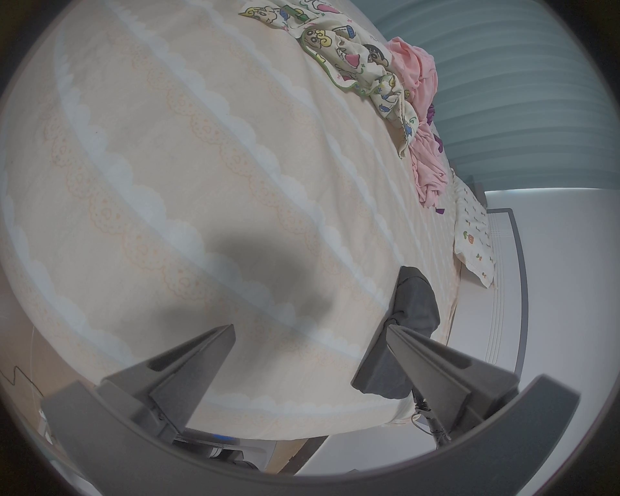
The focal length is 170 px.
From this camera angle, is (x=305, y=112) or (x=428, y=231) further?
(x=428, y=231)

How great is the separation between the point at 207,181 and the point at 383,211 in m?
0.206

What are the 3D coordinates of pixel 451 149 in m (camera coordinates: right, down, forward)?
(1.212, -0.839, 1.028)

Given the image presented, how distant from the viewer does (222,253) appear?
94 millimetres

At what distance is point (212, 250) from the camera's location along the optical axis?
9.0 centimetres

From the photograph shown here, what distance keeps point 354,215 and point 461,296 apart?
1.043 metres

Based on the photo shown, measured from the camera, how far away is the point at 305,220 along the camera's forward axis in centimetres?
13.3

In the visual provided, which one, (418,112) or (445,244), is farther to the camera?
(445,244)

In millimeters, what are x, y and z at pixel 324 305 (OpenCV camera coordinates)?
(13, 52, 146)

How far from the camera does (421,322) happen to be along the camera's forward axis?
234 millimetres

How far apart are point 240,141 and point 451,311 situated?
3.569 feet

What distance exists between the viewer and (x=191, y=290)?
8.2cm

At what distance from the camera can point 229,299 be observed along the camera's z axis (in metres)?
0.095

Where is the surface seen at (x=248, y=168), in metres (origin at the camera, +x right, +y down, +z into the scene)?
(-0.041, -0.054, 0.104)

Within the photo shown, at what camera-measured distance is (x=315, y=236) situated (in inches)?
5.50

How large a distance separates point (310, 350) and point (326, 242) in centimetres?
9.8

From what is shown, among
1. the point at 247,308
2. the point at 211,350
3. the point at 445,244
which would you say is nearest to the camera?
the point at 211,350

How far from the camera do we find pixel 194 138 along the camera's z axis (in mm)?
80

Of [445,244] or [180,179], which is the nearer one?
[180,179]

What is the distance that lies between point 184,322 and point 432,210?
1.794 feet

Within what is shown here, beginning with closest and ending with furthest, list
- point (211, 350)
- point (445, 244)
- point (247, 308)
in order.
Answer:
point (211, 350) < point (247, 308) < point (445, 244)

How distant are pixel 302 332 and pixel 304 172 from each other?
0.132 m

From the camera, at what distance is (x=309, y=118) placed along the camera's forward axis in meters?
0.133
